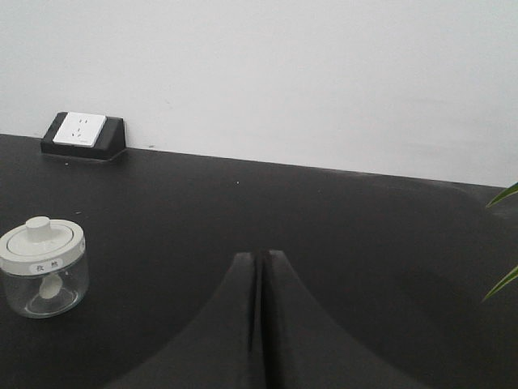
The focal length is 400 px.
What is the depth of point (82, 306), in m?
0.441
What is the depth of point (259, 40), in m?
0.782
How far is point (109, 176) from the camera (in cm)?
75.9
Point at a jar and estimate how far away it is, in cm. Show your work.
Position in the image: (44, 265)
Edges: (38, 216), (49, 316)
Size in pixels = sqrt((49 - 38)**2 + (316 - 216)**2) = 101 px
True size ~ 10.4 cm
Depth = focal length * true size / size in pixels = 400 * 10.4 / 101 = 41.2 cm
